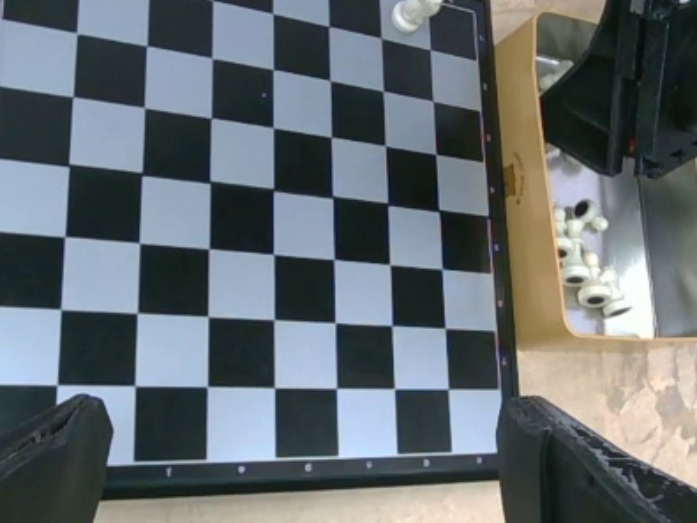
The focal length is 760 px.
What's the distance from my viewpoint to pixel <422, 16> in inches? Leave out the unit.
Answer: 16.8
Give me the depth of pixel <459, 285>. Give it in inches. Leave out the unit.
Answer: 16.0
How far does the camera sit from pixel <313, 78> in inches? Leave out the unit.
Answer: 15.5
Which of these two is further from the camera: pixel <660, 465>, pixel <344, 292>?
Answer: pixel <660, 465>
